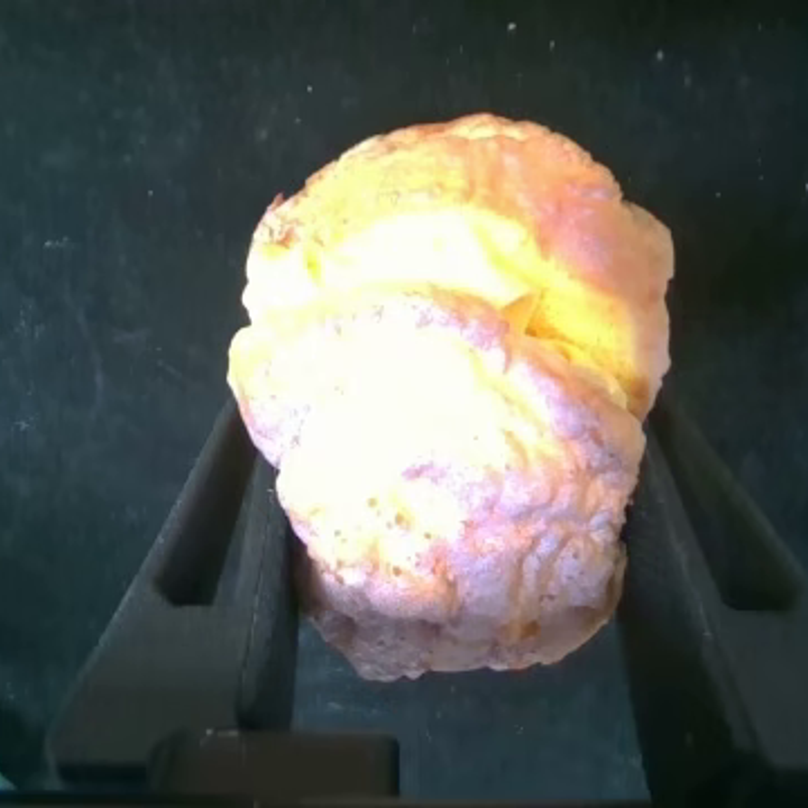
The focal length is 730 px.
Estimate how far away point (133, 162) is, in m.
0.114
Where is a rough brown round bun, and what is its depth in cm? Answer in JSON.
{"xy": [450, 351], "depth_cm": 7.8}
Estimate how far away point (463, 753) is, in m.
0.176
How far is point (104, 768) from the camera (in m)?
0.061
